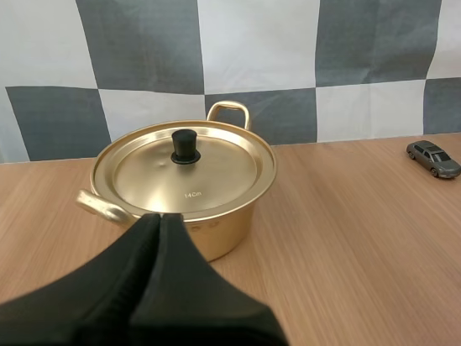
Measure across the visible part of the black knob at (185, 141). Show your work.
Actual span ≈ 3.1 cm
Opposite edges: (185, 129), (185, 164)
Span in the image = 164 − 129 = 35 px
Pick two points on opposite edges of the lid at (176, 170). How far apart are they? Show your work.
Actual span ≈ 16.6 cm
Opposite edges: (92, 173), (275, 168)
Span in the image = √((275 − 92)² + (173 − 168)²) = 183 px
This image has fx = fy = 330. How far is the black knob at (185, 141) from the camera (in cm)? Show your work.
Distance = focal length × actual span ÷ span in the image = 330 × 3.1 ÷ 35 = 29.2 cm
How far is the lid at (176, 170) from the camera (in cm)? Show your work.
Distance = focal length × actual span ÷ span in the image = 330 × 16.6 ÷ 183 = 29.9 cm
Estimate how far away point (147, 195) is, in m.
0.274
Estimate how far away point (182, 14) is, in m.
0.420
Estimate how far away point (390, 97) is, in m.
0.460
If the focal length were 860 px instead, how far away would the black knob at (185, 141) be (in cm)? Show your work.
Distance = focal length × actual span ÷ span in the image = 860 × 3.1 ÷ 35 = 76.2 cm
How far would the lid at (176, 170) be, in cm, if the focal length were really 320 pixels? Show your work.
Distance = focal length × actual span ÷ span in the image = 320 × 16.6 ÷ 183 = 29.0 cm
